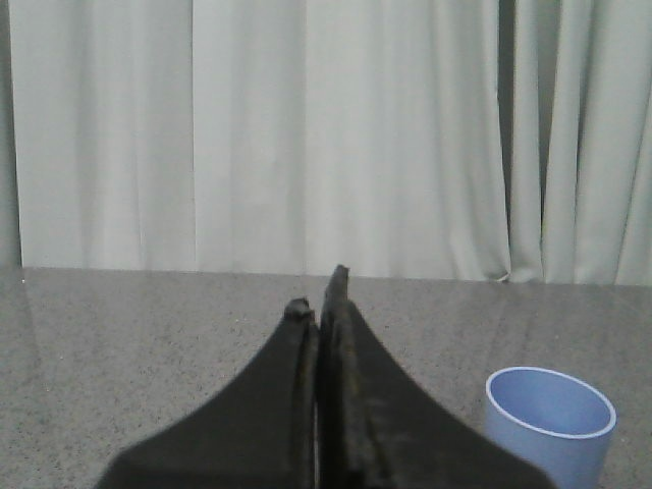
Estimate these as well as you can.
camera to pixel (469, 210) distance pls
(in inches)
32 in

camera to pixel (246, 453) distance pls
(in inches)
2 in

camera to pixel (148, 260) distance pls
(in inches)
33 in

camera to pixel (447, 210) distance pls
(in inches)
32 in

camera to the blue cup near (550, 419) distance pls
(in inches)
14 in

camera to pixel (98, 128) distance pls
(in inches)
32 in

